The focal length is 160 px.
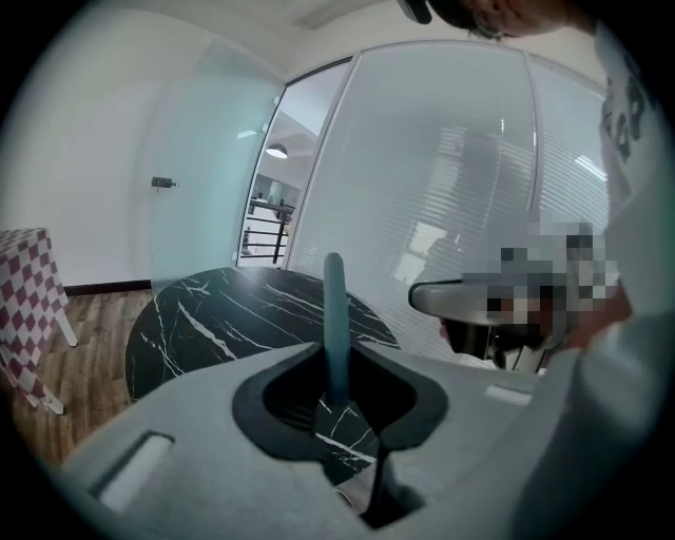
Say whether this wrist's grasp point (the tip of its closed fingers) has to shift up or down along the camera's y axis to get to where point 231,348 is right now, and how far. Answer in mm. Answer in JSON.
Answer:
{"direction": "down", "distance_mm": 131}

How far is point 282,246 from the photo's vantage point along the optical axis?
2400 mm

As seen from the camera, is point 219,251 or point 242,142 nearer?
point 242,142

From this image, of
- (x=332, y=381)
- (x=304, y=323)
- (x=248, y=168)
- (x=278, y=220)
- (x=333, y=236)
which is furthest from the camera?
(x=278, y=220)

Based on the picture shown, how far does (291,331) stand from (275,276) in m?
0.340

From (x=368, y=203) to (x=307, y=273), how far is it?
53.8cm

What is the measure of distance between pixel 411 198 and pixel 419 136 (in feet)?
1.031

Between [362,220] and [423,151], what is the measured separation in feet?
1.405

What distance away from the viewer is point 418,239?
2.013 ft

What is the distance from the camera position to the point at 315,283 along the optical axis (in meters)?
0.769

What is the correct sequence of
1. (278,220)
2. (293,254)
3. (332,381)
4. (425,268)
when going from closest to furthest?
(332,381) < (425,268) < (293,254) < (278,220)

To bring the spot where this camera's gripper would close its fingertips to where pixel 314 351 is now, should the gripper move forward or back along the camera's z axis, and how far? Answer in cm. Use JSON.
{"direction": "back", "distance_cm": 2.0}

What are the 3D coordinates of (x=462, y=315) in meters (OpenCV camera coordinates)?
(0.095, 0.037, 0.102)

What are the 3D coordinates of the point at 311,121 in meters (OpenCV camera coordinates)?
(-0.344, -1.927, 1.652)

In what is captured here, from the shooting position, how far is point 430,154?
1.787 feet

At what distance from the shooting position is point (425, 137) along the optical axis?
0.544 metres

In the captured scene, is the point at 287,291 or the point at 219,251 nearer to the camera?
the point at 287,291

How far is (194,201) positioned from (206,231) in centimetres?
30.2

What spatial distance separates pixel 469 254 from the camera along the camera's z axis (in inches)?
19.88

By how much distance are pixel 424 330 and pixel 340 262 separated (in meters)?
0.658

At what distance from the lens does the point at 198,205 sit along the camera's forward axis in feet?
3.612

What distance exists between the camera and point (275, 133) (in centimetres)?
203.8

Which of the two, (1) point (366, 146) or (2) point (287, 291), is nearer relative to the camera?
(2) point (287, 291)

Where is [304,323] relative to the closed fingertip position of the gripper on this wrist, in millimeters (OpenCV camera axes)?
(-112, 119, 366)

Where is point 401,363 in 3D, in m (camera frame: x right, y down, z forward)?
(0.034, 0.051, 0.074)

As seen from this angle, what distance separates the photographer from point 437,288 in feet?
0.391

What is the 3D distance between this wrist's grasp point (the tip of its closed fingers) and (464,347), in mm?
136
